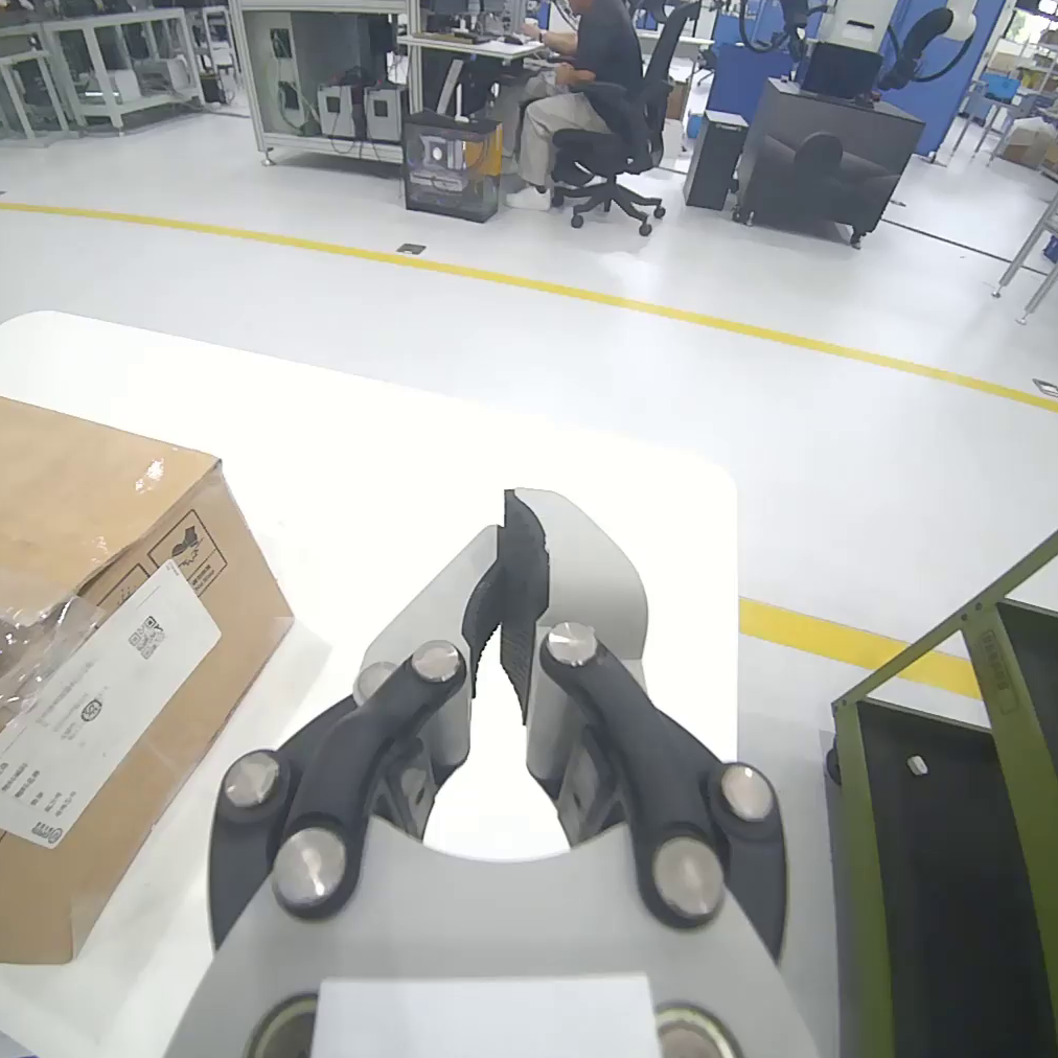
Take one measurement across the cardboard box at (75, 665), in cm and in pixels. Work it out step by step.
Real size ~ 26.6 cm
Opposite edges: (75, 419), (75, 953)
Size in the image = 953 - 419 = 534 px
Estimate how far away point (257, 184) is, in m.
2.807
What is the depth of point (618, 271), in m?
2.267
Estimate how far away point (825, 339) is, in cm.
198.8
